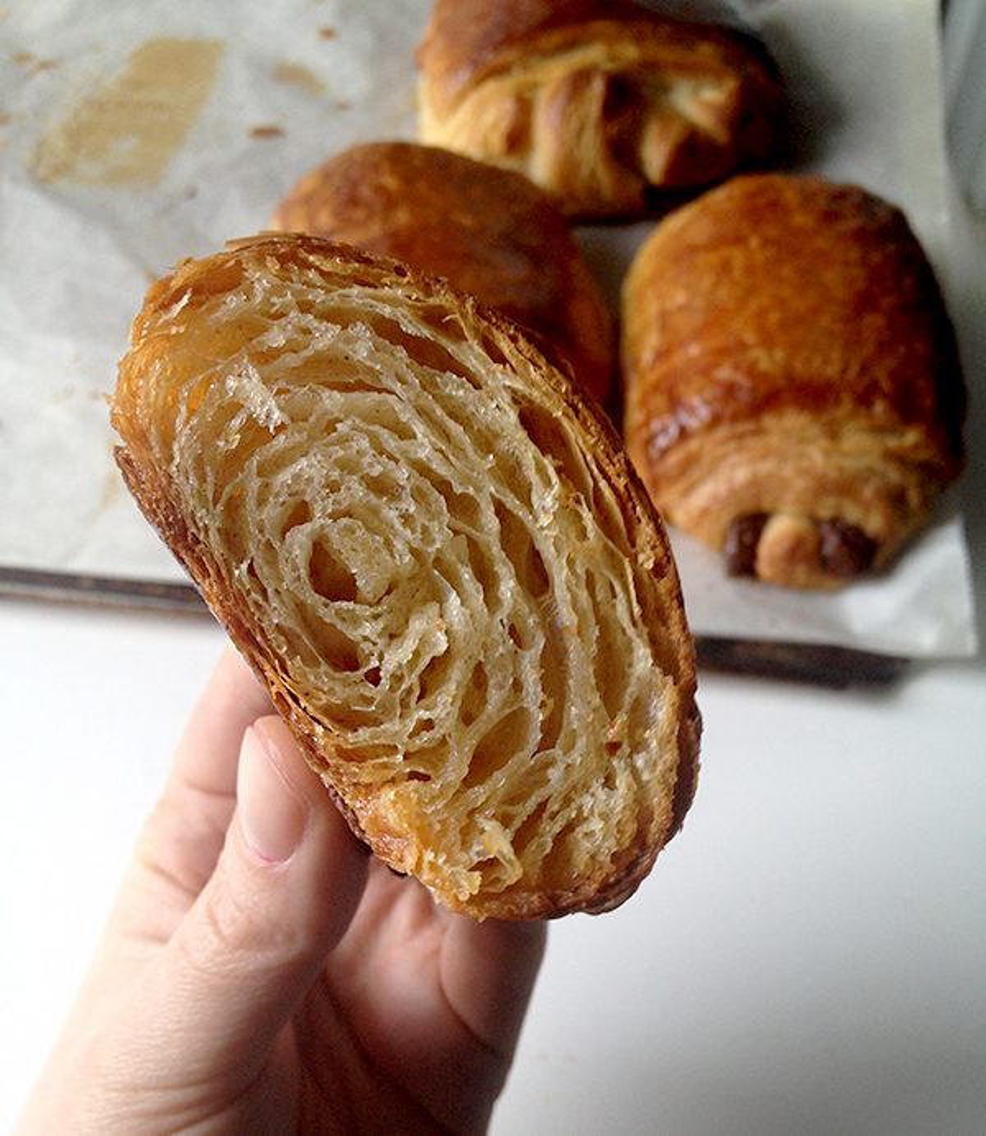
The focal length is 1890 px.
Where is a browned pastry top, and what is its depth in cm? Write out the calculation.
Position in the image: (792, 378)
Endpoints: (753, 178), (832, 586)
Size in pixels = √((832 − 753)² + (586 − 178)²) = 416 px
Physical size ≈ 8.5 cm
Depth = focal length × physical size ÷ size in pixels = 1890 × 8.5 ÷ 416 = 38.6 cm
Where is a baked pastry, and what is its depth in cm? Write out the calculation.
Position in the image: (423, 566)
Endpoints: (206, 260), (640, 882)
Size in pixels = √((640 − 206)² + (882 − 260)²) = 758 px
Physical size ≈ 9.4 cm
Depth = focal length × physical size ÷ size in pixels = 1890 × 9.4 ÷ 758 = 23.4 cm
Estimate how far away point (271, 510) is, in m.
0.234
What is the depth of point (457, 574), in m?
0.234
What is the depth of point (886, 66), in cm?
47.5
